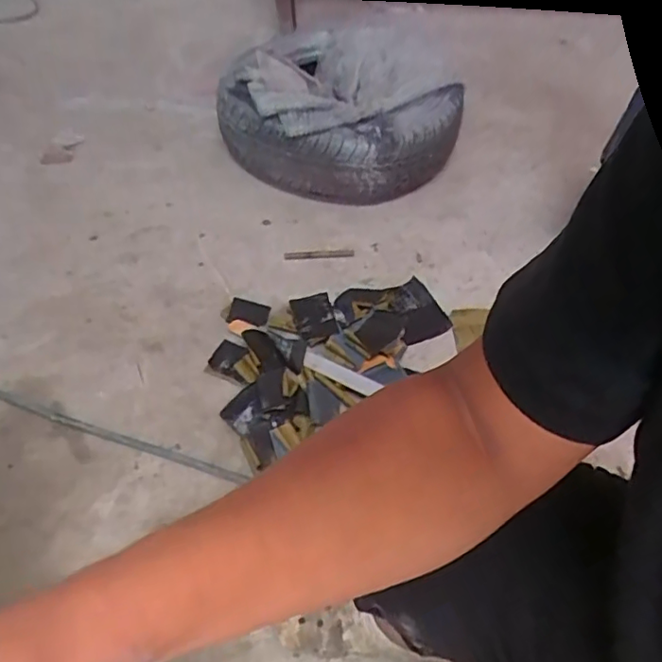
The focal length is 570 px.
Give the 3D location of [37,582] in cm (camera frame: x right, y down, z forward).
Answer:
(-39.3, 33.6, 76.6)

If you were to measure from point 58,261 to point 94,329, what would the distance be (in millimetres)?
193

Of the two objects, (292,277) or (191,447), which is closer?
(191,447)

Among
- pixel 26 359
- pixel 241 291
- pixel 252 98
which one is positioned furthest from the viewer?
pixel 252 98

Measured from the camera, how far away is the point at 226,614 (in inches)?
8.86

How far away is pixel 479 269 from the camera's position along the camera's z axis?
1163 mm

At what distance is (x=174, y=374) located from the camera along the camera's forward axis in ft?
3.226

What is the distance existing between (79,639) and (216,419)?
0.755 metres

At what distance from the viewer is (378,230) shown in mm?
1253

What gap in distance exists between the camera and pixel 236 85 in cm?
128.3

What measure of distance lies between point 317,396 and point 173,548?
0.713 meters

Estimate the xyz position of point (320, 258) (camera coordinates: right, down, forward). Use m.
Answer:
(-0.023, -0.151, 1.196)

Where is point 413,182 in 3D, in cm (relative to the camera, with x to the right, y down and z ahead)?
(18.5, -33.4, 128.2)

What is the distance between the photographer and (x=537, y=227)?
1.244m

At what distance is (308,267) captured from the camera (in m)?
1.178

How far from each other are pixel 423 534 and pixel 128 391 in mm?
792

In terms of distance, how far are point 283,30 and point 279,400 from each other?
159.7cm

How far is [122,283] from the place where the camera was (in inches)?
44.34

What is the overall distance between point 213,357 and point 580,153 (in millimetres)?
985

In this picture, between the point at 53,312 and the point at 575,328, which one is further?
the point at 53,312

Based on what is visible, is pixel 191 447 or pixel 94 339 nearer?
pixel 191 447

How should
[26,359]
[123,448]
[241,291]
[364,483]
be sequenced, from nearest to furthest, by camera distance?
[364,483] → [123,448] → [26,359] → [241,291]

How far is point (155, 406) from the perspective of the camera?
3.088 feet
